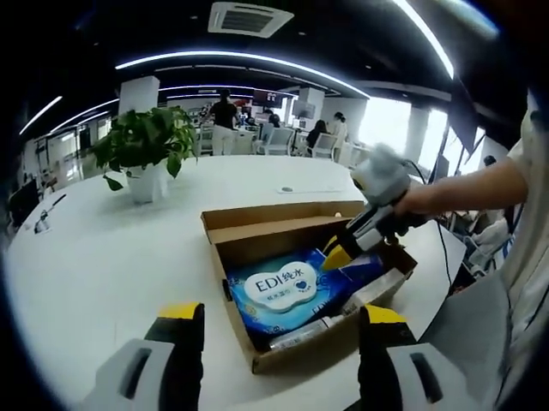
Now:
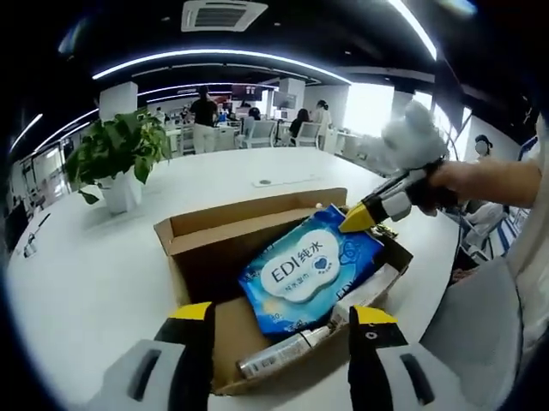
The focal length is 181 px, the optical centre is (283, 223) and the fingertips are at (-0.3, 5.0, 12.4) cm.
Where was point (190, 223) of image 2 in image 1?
[221, 219]
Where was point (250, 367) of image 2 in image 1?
[278, 345]
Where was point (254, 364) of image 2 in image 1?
[281, 342]
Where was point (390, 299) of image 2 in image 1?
[395, 300]
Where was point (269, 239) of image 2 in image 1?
[297, 239]
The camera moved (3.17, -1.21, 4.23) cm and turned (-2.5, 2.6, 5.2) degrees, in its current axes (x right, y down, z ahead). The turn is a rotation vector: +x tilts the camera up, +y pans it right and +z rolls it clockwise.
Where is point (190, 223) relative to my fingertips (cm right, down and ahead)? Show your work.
Same point in image 1: (221, 219)
Lens distortion: too large to triangulate
Depth ~ 31.9 cm
Right of the camera ~ -18.1 cm
Down from the camera ~ 0.0 cm
From the fingertips = (right, down, depth) - fingertips = (-18.1, 0.0, 31.9) - (-0.3, 5.0, 12.4) = (-17.8, -5.0, 19.5) cm
Would the fingertips close on that exact spot? no
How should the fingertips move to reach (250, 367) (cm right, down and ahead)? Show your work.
Same point in image 1: (278, 345)
Lens distortion: too large to triangulate
Depth ~ 13.7 cm
Right of the camera ~ -3.2 cm
Down from the camera ~ 14.5 cm
From the fingertips = (right, down, depth) - fingertips = (-3.2, 14.5, 13.7) - (-0.3, 5.0, 12.4) = (-2.9, 9.5, 1.3) cm
Would the fingertips close on that exact spot? no
